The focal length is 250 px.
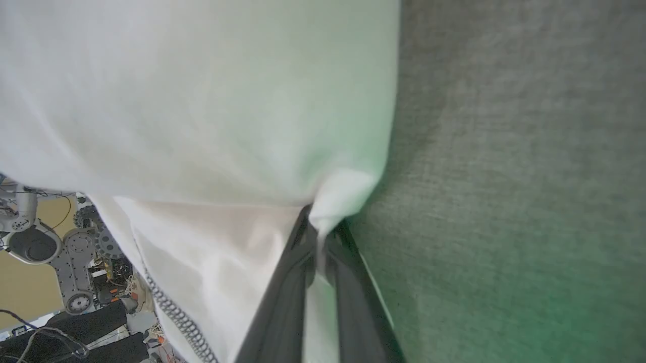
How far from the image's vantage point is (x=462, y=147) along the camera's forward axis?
70 millimetres

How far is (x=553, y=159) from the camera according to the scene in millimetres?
59

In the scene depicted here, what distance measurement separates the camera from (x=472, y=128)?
6.8 cm

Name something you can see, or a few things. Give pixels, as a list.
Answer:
- garment [202,101]

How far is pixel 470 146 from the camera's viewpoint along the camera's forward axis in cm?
6.9

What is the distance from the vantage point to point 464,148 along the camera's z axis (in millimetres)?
70
